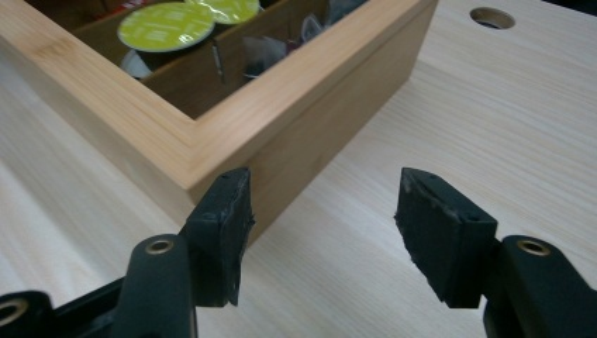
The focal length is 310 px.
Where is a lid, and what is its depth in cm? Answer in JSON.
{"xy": [165, 27], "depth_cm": 17.3}
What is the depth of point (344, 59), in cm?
15.3
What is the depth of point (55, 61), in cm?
14.6
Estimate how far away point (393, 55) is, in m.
0.211
